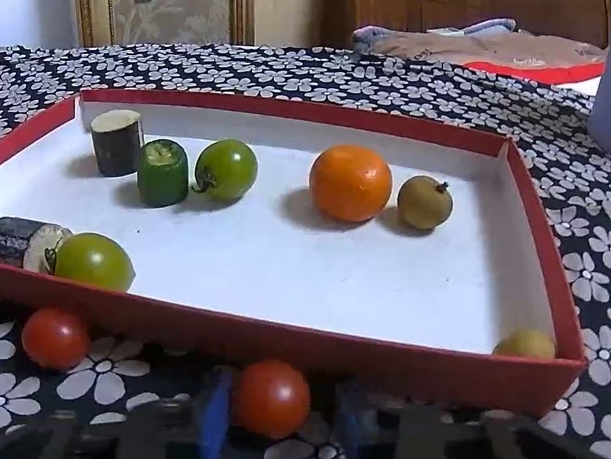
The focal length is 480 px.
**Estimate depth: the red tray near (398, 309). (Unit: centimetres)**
20.3 centimetres from the camera.

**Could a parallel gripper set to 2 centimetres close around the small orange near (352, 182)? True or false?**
false

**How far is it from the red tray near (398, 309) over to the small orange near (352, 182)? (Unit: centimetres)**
Straight line: 6.9 centimetres.

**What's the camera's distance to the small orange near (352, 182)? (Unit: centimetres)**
Approximately 23.4 centimetres.

